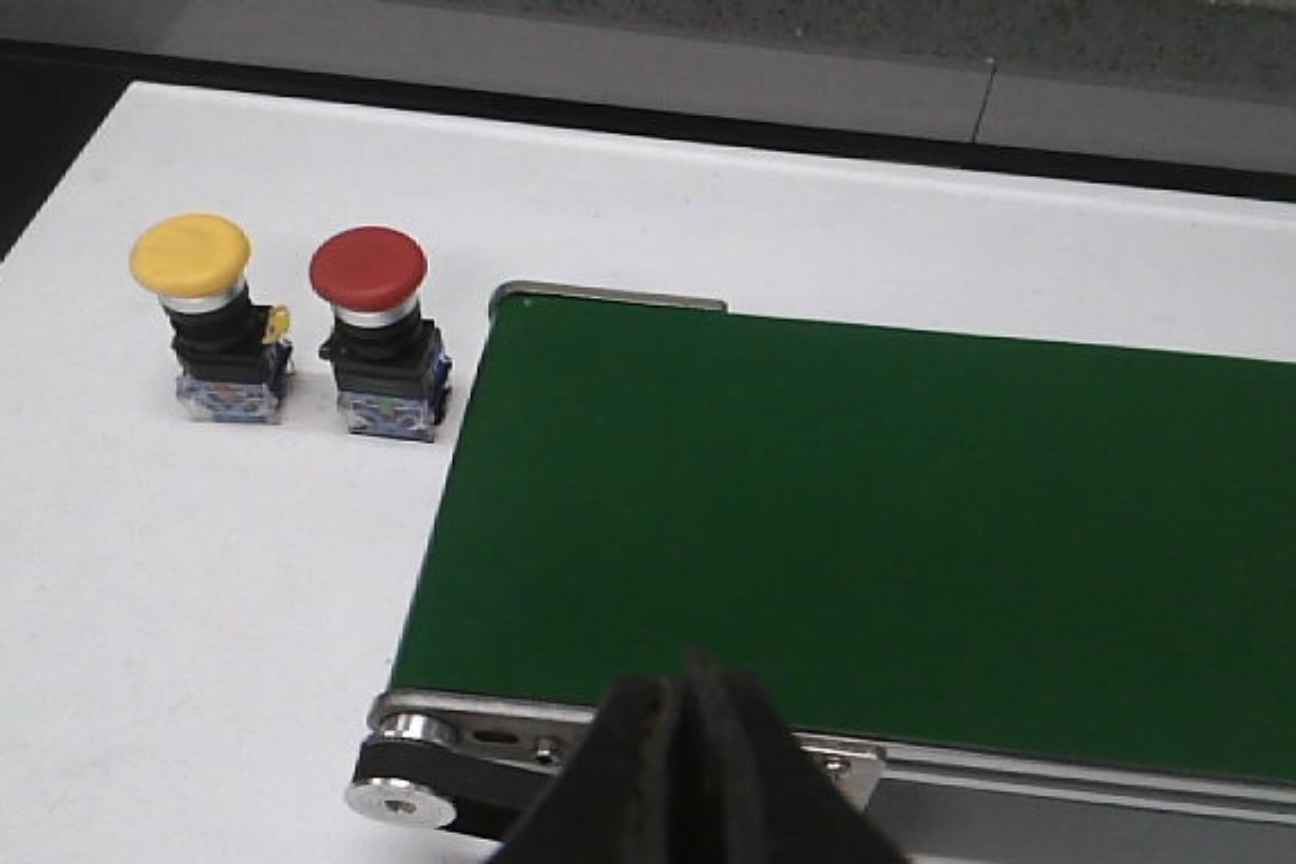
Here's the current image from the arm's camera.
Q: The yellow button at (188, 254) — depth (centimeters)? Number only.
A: 37.2
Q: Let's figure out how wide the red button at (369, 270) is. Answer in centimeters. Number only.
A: 3.7
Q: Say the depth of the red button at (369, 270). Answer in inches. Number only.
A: 14.6
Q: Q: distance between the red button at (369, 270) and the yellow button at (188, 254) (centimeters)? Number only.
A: 6.1
